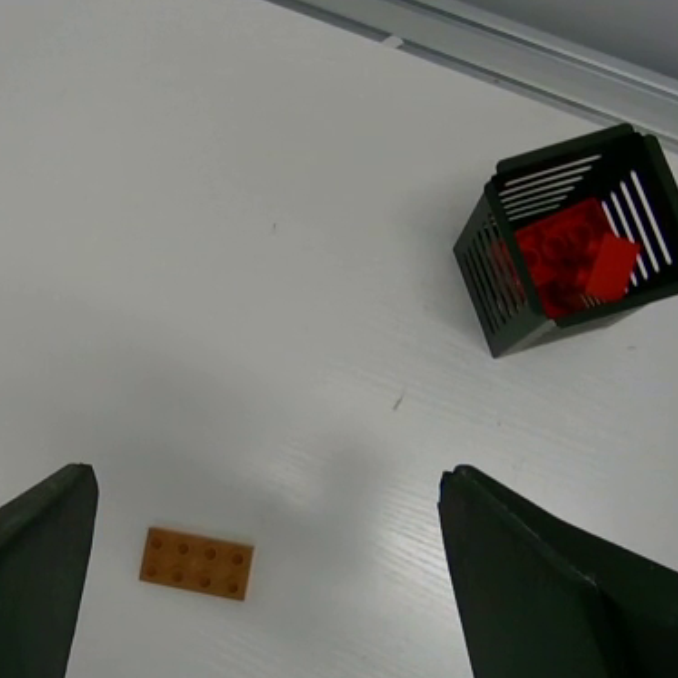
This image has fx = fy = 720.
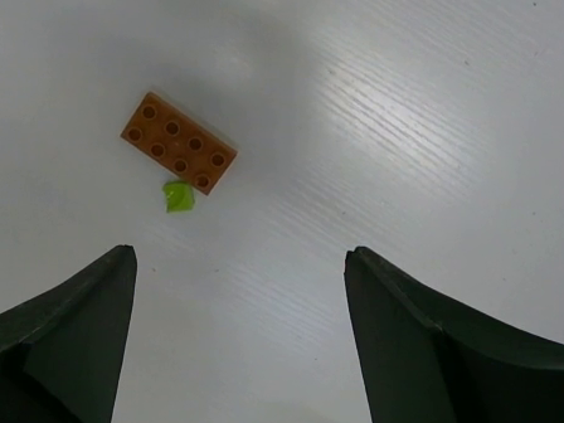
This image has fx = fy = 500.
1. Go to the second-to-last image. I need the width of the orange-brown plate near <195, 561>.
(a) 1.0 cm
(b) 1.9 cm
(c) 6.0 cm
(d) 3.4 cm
d
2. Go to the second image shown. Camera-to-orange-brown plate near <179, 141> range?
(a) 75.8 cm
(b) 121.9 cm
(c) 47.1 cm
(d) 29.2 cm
d
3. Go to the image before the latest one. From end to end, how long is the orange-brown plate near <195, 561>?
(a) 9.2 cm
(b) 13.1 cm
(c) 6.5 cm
c
